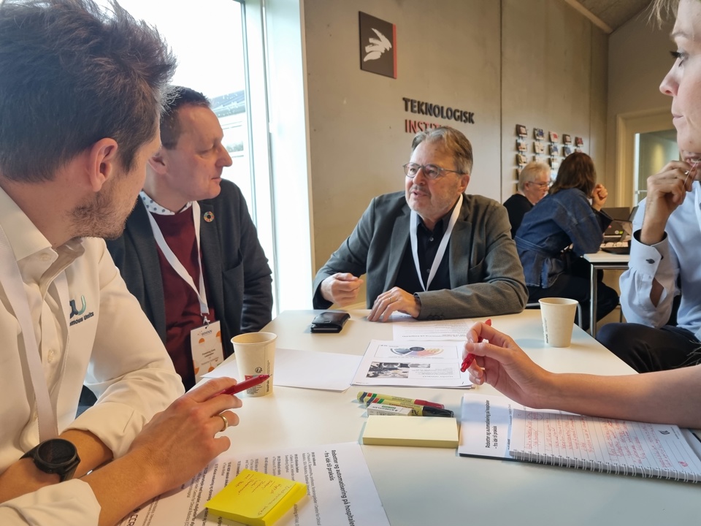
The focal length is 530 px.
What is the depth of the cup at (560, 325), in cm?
113.6
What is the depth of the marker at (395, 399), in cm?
82.8
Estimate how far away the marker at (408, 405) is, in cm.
80.3
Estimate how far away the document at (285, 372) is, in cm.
105.3
